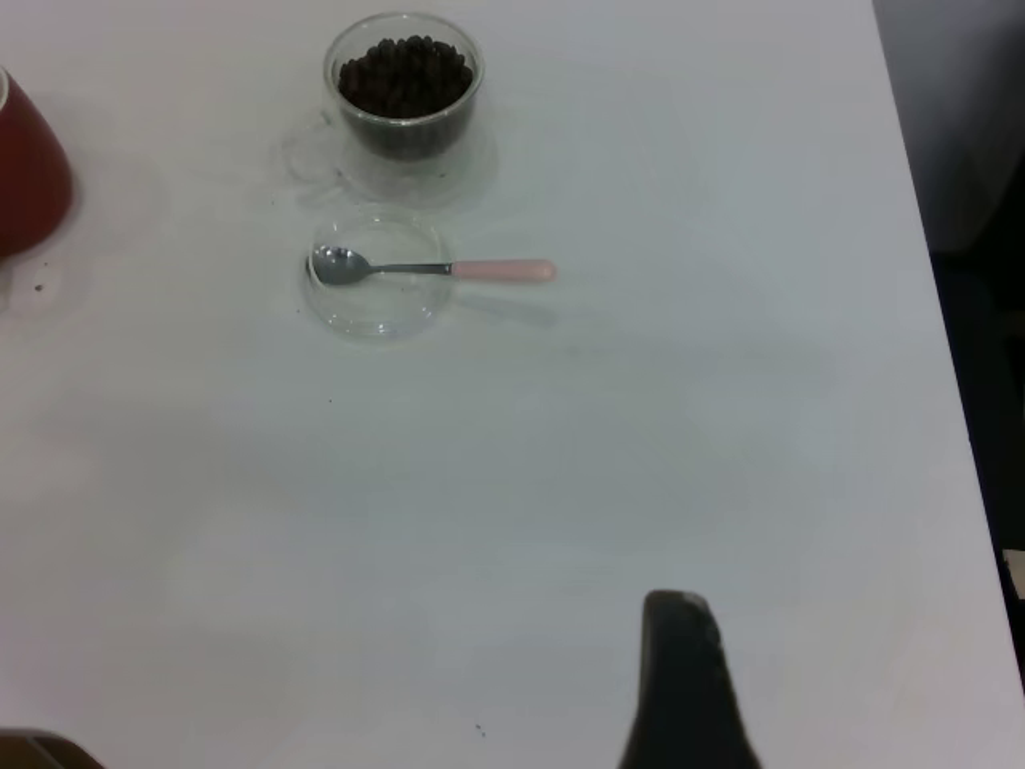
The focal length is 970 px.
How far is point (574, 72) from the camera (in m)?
0.640
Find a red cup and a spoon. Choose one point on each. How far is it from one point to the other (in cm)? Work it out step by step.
Red cup: at (34, 161), depth ≈ 53.7 cm
Spoon: at (337, 265), depth ≈ 55.6 cm
Offset in the image plane ≈ 17.0 cm
Depth offset = 55.6 - 53.7 = 1.9 cm
Distance = sqrt(offset in the image plane^2 + depth offset^2) = sqrt(17.0^2 + 1.9^2) = 17.1 cm
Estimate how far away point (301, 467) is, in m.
0.502
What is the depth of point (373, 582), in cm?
47.2
